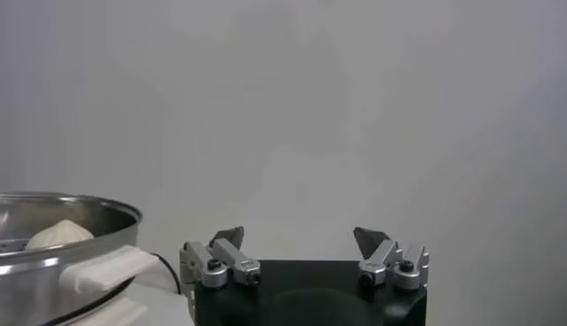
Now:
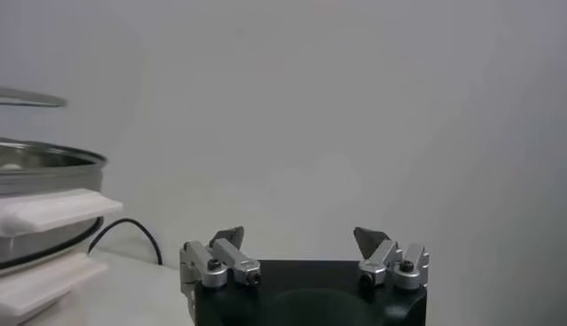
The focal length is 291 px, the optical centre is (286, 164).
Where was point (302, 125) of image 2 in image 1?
[303, 166]
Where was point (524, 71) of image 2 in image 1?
[497, 117]
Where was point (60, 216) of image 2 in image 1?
[117, 275]
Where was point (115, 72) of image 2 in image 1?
[137, 121]
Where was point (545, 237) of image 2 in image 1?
[524, 265]
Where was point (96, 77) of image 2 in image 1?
[120, 126]
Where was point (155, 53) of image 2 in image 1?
[172, 104]
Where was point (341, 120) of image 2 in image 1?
[338, 161]
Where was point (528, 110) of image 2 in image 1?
[502, 151]
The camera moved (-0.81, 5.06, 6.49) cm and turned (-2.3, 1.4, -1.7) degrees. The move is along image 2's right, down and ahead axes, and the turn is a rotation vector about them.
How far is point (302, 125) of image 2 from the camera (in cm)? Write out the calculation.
Match in image 1: (303, 166)
Lens distortion: small
Without the rotation = (303, 166) rotated by (2.3, -1.4, 1.7) degrees = (296, 155)
Disparity in y = 155 - 125 = 30 px
Pixels from centre = 155 - 164 = -9 px
Depth = (focal length × move down - pixels from centre × move ahead) / disparity = (291 × 5.06 - (-9) × 6.49) / 30 = (1472.46 - (-58.41)) / 30 = 1530.87 / 30 = 51.0 cm
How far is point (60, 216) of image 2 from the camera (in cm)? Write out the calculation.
Match in image 1: (117, 275)
Lens distortion: small
Without the rotation = (117, 275) rotated by (2.3, -1.4, 1.7) degrees = (107, 258)
Disparity in x = 107 - 60 = 47 px
Pixels from centre = 107 - 286 = -179 px
Depth = (focal length × move right - pixels from centre × move ahead) / disparity = (291 × (-0.81) - (-179) × 6.49) / 47 = (-235.71 - (-1161.71)) / 47 = 926 / 47 = 19.7 cm
